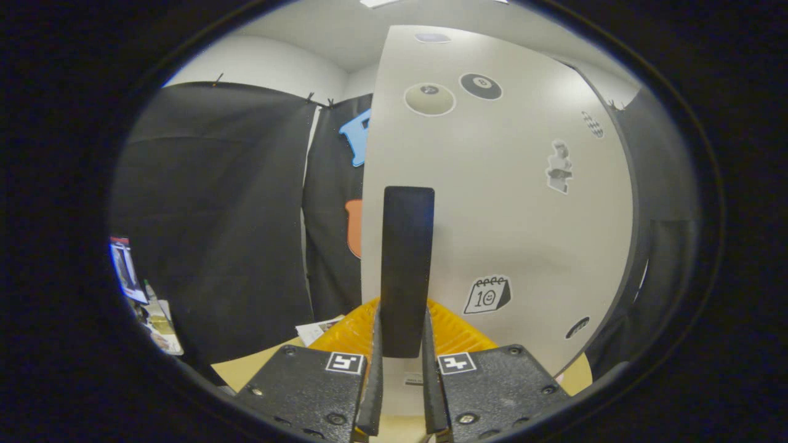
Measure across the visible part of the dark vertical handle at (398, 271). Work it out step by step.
Actual size ≈ 3.2 cm
Endpoints: (381, 271), (429, 273)
Size in pixels = √((429 − 381)² + (273 − 271)²) = 48 px
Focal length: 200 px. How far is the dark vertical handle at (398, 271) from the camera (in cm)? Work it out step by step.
Distance from the camera = focal length × actual size ÷ size in pixels = 200 × 3.2 ÷ 48 = 13.3 cm
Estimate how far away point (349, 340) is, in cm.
8.8
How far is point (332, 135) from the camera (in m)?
0.93
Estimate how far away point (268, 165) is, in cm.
80.4
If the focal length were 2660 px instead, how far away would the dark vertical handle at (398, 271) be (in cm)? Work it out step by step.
Distance from the camera = focal length × actual size ÷ size in pixels = 2660 × 3.2 ÷ 48 = 177.3 cm
